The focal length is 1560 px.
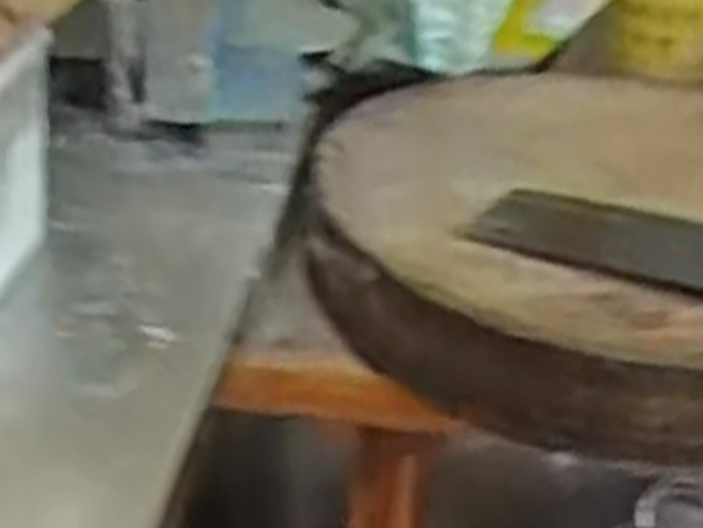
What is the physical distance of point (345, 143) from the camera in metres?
1.101

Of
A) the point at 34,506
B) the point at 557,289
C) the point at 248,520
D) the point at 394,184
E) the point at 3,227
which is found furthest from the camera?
the point at 248,520

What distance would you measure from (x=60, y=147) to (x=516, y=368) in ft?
1.108

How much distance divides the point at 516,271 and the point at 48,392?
12.41 inches

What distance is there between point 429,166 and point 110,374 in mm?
376

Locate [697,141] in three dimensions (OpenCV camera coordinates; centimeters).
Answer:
(26.9, -9.6, 119.7)

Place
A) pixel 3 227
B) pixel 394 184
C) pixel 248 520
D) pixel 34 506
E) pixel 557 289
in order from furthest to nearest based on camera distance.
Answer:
1. pixel 248 520
2. pixel 394 184
3. pixel 557 289
4. pixel 3 227
5. pixel 34 506

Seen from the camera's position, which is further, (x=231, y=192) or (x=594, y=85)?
(x=594, y=85)

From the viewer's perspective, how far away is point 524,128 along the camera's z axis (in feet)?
3.827

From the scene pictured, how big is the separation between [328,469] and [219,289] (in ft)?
1.257

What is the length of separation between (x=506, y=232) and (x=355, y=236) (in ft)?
0.320

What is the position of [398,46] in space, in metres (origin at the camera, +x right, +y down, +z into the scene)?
(0.039, -0.177, 1.272)

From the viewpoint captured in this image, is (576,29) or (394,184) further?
(576,29)

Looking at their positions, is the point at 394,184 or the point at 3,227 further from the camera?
the point at 394,184

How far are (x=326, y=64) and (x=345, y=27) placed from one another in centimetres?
14.2

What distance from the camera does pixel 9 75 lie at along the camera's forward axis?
826 millimetres

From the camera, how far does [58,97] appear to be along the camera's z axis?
1.085 metres

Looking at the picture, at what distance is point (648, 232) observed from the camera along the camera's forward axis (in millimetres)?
996

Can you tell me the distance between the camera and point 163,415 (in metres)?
0.811

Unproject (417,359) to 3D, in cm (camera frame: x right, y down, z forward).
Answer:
(3.7, 5.5, 88.6)

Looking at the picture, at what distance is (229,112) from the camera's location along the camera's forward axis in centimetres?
104.7

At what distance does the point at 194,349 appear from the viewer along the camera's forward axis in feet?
2.807

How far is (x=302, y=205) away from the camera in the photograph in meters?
1.017
